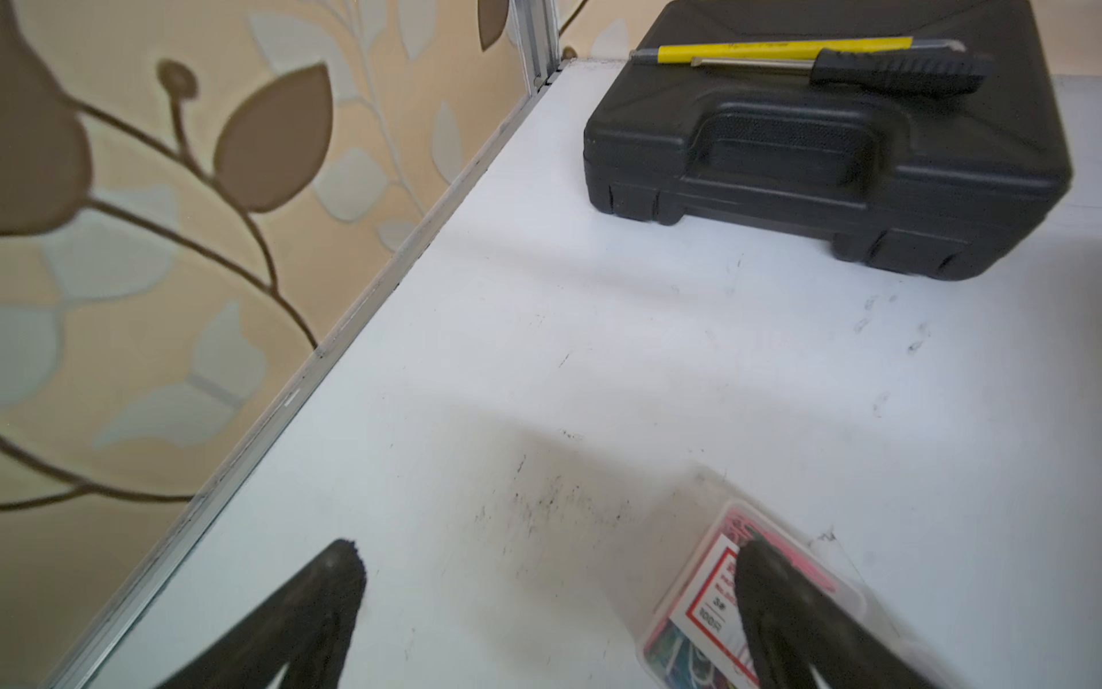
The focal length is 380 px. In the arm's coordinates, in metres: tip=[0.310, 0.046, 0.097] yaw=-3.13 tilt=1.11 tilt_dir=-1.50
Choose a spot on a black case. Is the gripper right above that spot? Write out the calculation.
Black case: at (924, 182)
Spot straight below the gripper: (574, 597)
Error right in the image ~ 0.177 m
Error up in the image ~ 0.149 m
Image right, in the arm's axes = (cos(yaw), sin(yaw)) = (cos(-3.13), sin(-3.13)) = (-1.000, -0.012)
Image up, in the arm's axes = (-sin(yaw), cos(yaw)) = (0.012, -1.000)
Move = error right * image right + error up * image up = 0.177 * (-1.000, -0.012) + 0.149 * (0.012, -1.000) = (-0.175, -0.151) m
Target = tip + move = (0.310, 0.046) + (-0.175, -0.151) = (0.135, -0.105) m
Length of the move = sqrt((-0.175)**2 + (-0.151)**2) = 0.231 m
Lined up (within 0.02 m)? 0.231 >= 0.02, so no
